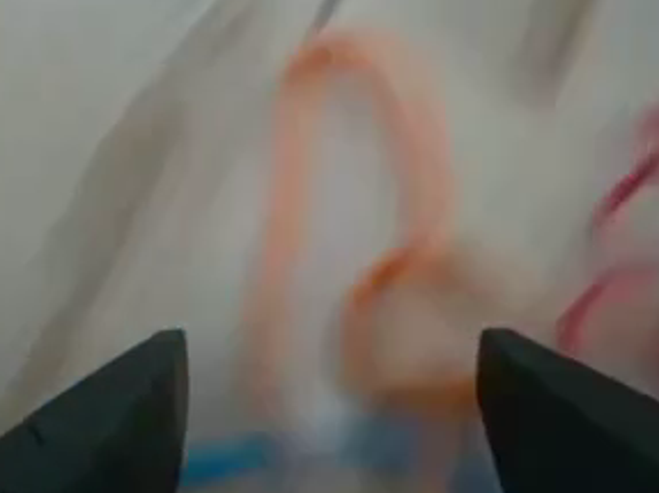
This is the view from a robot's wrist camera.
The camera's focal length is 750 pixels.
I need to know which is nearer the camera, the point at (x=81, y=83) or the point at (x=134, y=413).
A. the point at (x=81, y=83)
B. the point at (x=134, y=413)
B.
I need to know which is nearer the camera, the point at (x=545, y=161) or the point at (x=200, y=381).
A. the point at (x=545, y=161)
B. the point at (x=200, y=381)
B.
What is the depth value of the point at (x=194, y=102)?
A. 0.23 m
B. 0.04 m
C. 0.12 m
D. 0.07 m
C.
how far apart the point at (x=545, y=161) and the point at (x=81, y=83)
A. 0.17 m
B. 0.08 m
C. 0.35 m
B.
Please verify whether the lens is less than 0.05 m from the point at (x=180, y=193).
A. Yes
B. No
B.
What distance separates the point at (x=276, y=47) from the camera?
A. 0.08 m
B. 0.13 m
B.
